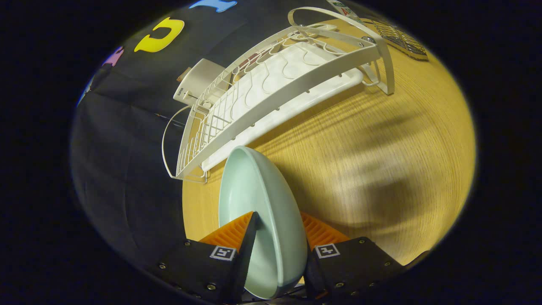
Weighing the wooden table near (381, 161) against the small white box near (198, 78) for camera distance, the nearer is the wooden table.
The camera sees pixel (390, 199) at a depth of 8.0cm.
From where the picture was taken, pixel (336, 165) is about 12.7cm away.
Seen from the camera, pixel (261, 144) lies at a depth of 21.9cm.
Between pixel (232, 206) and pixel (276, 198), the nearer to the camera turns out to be pixel (276, 198).
